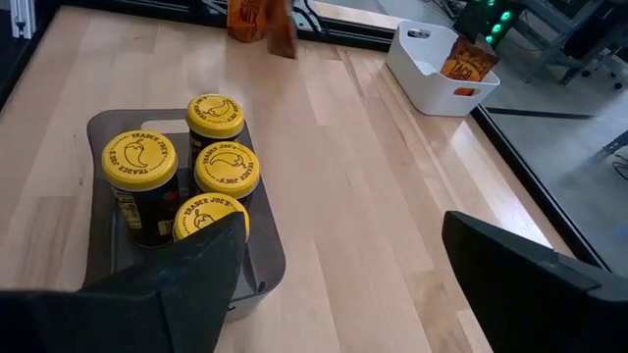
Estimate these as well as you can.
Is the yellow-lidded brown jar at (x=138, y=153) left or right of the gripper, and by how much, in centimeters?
Left 13.9 centimeters.

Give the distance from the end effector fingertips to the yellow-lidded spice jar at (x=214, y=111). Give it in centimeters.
21.4 centimeters.

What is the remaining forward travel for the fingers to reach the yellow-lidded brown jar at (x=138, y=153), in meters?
0.128 meters.

